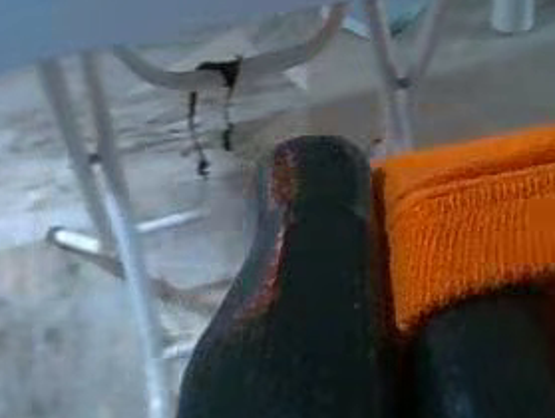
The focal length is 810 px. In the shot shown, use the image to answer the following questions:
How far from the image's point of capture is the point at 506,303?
0.063 m

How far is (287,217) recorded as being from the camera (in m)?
0.072

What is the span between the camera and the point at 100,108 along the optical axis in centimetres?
87.5

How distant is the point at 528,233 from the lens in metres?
0.067

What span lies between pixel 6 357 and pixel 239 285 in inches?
46.09

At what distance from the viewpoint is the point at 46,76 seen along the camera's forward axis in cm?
73.5

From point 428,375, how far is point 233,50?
92.7 cm

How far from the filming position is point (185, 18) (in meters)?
0.366

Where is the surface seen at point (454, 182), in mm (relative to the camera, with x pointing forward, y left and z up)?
(74, -16, 3)

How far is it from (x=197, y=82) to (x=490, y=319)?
86.6cm

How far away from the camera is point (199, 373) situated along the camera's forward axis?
0.063 meters

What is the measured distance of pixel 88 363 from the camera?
114.2 cm

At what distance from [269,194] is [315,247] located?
0.51 inches

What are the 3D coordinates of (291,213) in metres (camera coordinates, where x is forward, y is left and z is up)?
(0.072, -0.001, 0.000)

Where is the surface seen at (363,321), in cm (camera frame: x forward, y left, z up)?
(6.1, -0.7, -0.8)

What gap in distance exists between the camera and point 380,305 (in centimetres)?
6.4
